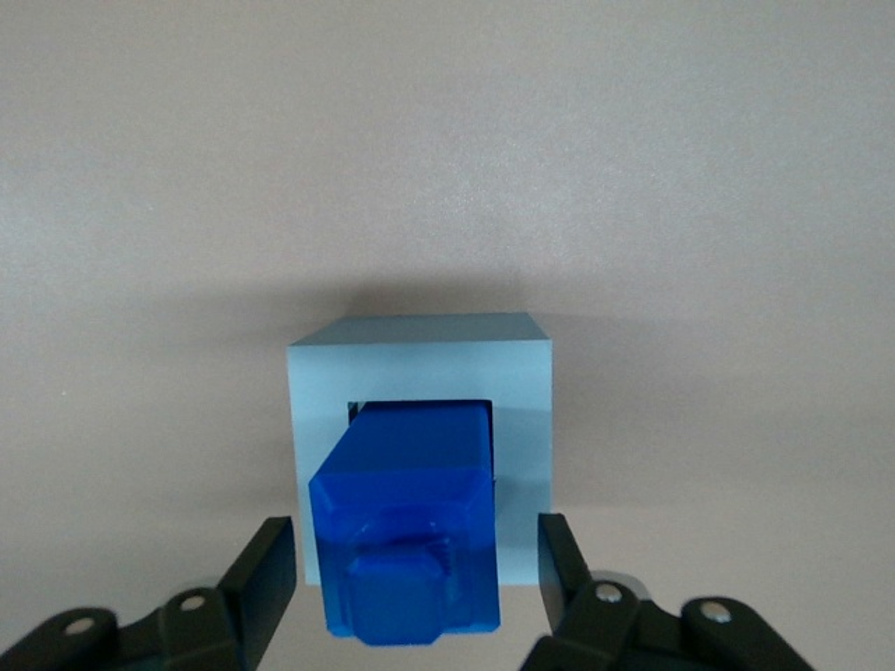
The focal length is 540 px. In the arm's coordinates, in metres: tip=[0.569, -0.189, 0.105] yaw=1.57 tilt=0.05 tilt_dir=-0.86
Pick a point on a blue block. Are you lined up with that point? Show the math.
Blue block: pixel (402, 492)
Where the gripper would land: (419, 521)
Error right in the image ≈ -0.001 m
Error up in the image ≈ 0.019 m
Image right, in the arm's axes = (cos(yaw), sin(yaw)) = (cos(1.57), sin(1.57)) = (0.001, 1.000)
Image up, in the arm's axes = (-sin(yaw), cos(yaw)) = (-1.000, 0.001)
Move = error right × image right + error up × image up = -0.001 × (0.001, 1.000) + 0.019 × (-1.000, 0.001) = (-0.019, -0.001) m
New position = tip + move = (0.569, -0.189) + (-0.019, -0.001) = (0.550, -0.190) m
Distance to move = √((-0.019)² + (-0.001)²) = 0.019 m
Lined up (within 0.02 m)? 0.019 < 0.02, so yes
